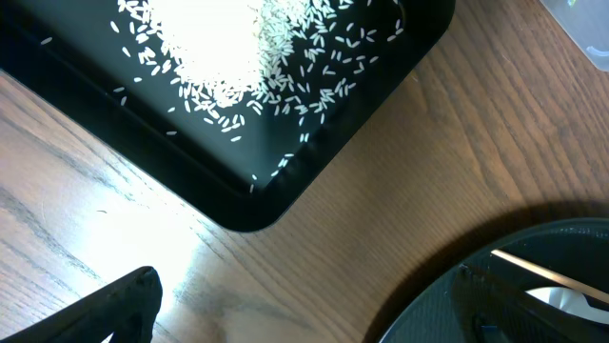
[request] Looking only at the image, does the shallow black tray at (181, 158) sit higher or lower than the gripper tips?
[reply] Higher
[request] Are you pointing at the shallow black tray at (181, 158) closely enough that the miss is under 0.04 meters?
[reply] No
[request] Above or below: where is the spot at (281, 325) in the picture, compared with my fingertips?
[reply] Below
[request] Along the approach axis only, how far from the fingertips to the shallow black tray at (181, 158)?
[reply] 0.110 meters
